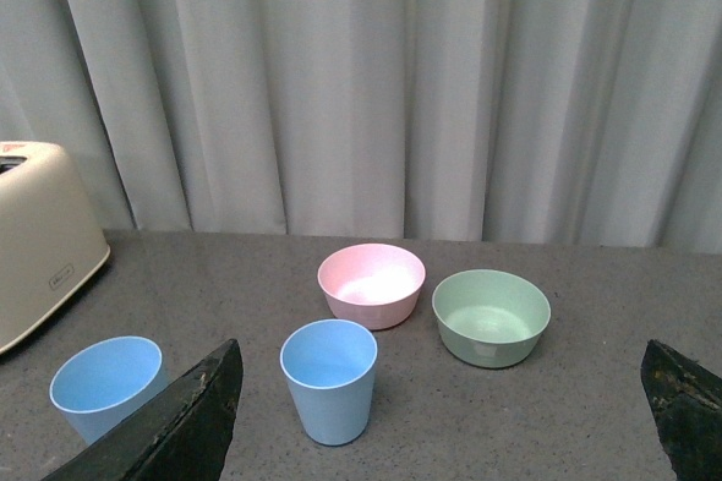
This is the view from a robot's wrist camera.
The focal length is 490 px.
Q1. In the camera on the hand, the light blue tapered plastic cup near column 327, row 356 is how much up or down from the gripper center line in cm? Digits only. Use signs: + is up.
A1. -23.1

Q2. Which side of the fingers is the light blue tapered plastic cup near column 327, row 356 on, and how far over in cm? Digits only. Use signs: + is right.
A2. -6.6

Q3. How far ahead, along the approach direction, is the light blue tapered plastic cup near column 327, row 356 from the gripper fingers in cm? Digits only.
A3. 24.5

